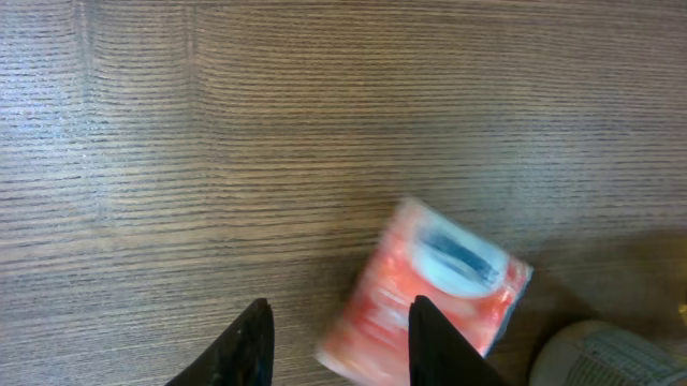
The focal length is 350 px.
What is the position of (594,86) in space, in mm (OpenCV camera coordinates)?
(125, -54, 173)

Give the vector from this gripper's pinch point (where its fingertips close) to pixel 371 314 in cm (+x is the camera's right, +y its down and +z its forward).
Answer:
(1.3, 1.8, 5.3)

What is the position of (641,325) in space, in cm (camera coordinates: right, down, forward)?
(16.7, 7.4, 19.4)

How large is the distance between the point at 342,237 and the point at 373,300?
0.098ft

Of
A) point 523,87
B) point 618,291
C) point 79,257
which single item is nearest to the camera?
point 79,257

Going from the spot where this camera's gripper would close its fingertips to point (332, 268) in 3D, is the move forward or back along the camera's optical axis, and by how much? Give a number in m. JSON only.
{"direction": "forward", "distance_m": 0.059}

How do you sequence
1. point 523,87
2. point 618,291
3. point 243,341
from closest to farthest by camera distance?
point 243,341 < point 523,87 < point 618,291

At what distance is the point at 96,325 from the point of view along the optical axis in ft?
0.450

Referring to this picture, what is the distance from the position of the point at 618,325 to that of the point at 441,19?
18.9 cm

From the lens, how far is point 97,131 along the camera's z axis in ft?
0.431

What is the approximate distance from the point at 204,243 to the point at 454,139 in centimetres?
11.9

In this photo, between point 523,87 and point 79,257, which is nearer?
point 79,257

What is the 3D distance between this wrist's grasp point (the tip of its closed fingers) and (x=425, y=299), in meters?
0.023

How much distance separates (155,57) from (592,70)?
0.657ft

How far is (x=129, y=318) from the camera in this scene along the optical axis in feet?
0.458

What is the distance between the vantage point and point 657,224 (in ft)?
0.620

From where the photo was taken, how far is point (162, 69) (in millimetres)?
134

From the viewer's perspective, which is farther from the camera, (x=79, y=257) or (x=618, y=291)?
(x=618, y=291)

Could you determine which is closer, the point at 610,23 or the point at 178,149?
the point at 178,149

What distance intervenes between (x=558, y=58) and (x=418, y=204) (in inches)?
3.93

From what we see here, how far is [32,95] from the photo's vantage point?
0.413 feet

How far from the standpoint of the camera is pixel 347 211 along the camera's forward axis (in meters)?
0.153

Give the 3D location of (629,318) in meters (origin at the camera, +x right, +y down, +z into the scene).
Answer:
(0.158, 0.070, 0.192)

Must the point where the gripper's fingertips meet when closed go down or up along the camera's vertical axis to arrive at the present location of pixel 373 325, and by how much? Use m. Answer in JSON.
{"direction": "down", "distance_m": 0.022}

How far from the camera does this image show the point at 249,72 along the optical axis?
0.461 ft

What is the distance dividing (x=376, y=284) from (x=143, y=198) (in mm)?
101

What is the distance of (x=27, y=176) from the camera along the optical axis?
0.128 meters
